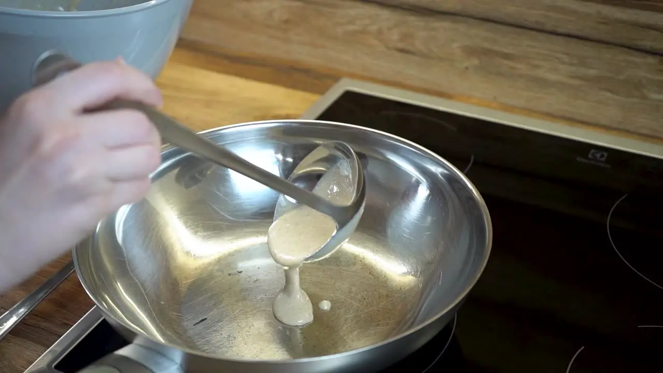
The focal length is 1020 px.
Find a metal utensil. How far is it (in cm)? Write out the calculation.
Pixel: (220, 155)
Endpoints: (35, 64), (359, 213)
Size in pixels = sqrt((359 - 35)^2 + (213 - 64)^2) = 357 px
Real size ≈ 21.0 cm
Distance = focal length * real size / size in pixels = 1020 * 21.0 / 357 = 60.0 cm
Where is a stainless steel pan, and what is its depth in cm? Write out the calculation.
Pixel: (233, 276)
Endpoints: (84, 283), (489, 233)
Size in pixels = sqrt((489 - 84)^2 + (283 - 233)^2) = 408 px
Real size ≈ 28.8 cm
Distance = focal length * real size / size in pixels = 1020 * 28.8 / 408 = 72.0 cm
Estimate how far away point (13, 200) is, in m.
0.528
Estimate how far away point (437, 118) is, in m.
0.909
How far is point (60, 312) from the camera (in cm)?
67.3
